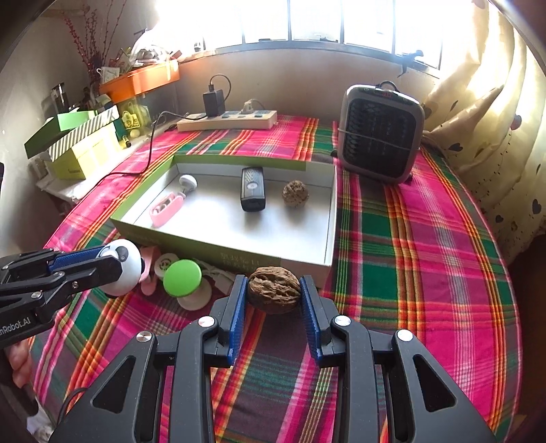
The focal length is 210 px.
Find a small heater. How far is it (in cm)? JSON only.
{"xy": [381, 133], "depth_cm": 22.6}
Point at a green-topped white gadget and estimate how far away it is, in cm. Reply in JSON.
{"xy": [183, 278], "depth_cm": 14.8}
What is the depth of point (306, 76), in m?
0.45
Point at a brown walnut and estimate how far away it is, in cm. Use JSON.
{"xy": [274, 290], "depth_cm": 10.3}
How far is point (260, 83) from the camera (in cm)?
49.6
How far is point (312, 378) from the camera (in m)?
0.12
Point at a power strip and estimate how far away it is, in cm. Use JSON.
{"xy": [227, 120], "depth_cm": 43.0}
